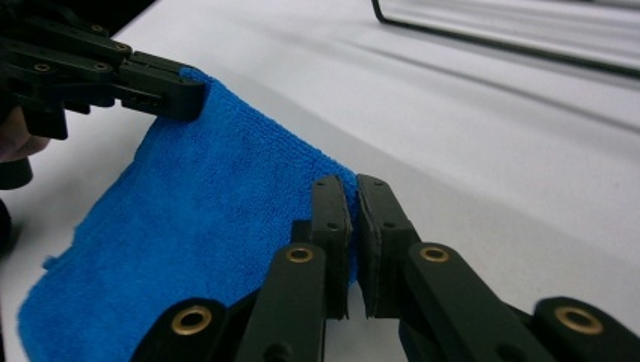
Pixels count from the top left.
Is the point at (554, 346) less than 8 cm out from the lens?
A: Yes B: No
A
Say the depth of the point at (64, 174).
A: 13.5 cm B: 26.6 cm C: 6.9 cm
B
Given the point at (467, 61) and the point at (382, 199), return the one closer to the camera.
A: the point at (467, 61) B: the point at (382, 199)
B
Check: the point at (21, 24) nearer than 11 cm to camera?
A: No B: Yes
A
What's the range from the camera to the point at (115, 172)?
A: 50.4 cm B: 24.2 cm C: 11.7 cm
B
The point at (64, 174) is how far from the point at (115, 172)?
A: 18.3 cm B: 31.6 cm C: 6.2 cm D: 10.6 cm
C
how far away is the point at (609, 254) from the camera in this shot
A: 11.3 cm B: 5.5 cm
A
